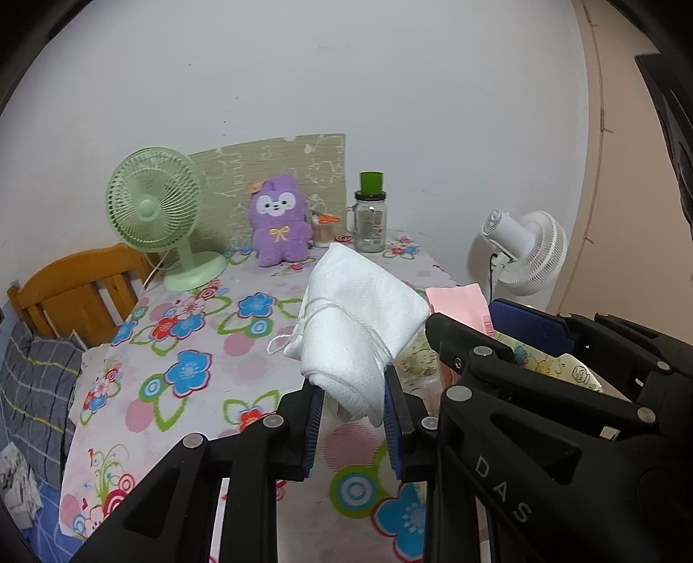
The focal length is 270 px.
<question>Find the depth of the white towel roll at x=355, y=321.
a) 6 inches b) 10 inches c) 4 inches d) 15 inches</question>
<answer>c</answer>
<question>Depth of point x=389, y=472 from the viewer?
a) 42 inches b) 9 inches c) 19 inches d) 93 inches</question>
<answer>b</answer>
<question>How far is point x=160, y=308 away from point x=343, y=328?
a) 14 inches b) 21 inches</question>
<answer>b</answer>
<question>Tell me how far into the scene point x=160, y=308 sits, measured from the camera.
a) 18 inches b) 36 inches</question>
<answer>a</answer>
<question>What depth does the camera see point x=536, y=130 at?
a) 5 inches b) 24 inches c) 11 inches d) 2 inches</question>
<answer>b</answer>
<question>Looking at this photo, what's the depth of point x=343, y=328?
a) 2 inches b) 4 inches</question>
<answer>b</answer>
